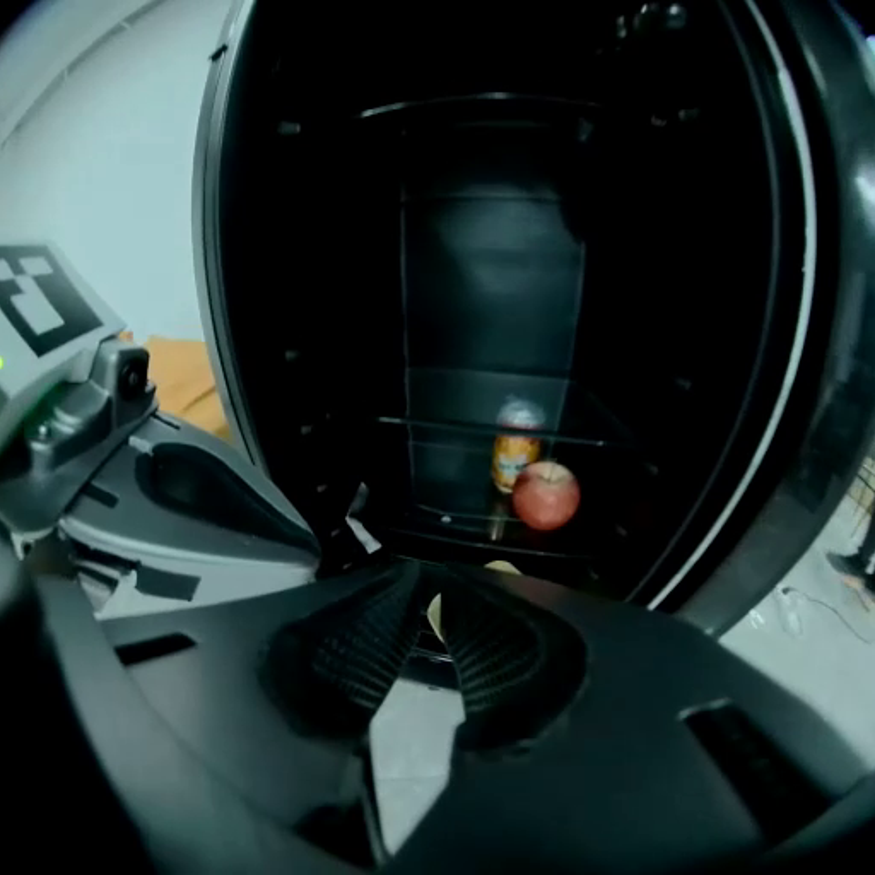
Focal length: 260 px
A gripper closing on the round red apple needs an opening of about 0.073 m.
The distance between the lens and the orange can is 0.300 m.
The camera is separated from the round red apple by 0.249 m.
